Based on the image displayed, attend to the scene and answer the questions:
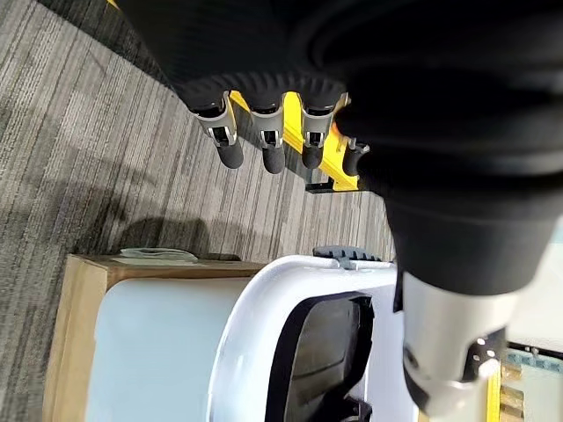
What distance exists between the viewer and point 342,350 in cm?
35.7

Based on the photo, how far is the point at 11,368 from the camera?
1.334 feet

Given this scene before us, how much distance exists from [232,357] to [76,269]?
15.72 inches

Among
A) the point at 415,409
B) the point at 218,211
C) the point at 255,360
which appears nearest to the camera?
the point at 255,360

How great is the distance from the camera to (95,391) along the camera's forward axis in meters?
0.312

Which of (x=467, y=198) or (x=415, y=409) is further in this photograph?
(x=415, y=409)

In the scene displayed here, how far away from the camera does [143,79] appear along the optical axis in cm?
55.9

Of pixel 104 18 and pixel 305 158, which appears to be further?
pixel 104 18

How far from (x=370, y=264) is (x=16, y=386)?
54.8cm

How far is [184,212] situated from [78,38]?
35.4 cm

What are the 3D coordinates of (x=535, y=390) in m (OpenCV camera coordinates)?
(1.173, 0.780, 1.293)

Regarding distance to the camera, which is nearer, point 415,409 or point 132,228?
point 415,409

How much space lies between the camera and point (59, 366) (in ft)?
1.306

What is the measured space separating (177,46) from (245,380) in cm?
13.8

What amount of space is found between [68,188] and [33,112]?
12.3cm

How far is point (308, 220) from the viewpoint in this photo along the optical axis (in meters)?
1.019

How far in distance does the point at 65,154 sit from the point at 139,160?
0.118 metres

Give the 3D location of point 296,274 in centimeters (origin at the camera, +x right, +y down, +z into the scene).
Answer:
(0.6, 3.0, 17.0)

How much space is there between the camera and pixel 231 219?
2.399 feet

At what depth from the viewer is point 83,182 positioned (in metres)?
0.480

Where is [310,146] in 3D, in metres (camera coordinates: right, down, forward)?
(0.013, -0.048, 0.166)

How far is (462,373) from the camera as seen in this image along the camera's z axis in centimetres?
7.4

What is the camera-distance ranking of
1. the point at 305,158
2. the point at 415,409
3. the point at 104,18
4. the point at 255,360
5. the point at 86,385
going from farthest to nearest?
the point at 104,18
the point at 415,409
the point at 86,385
the point at 305,158
the point at 255,360
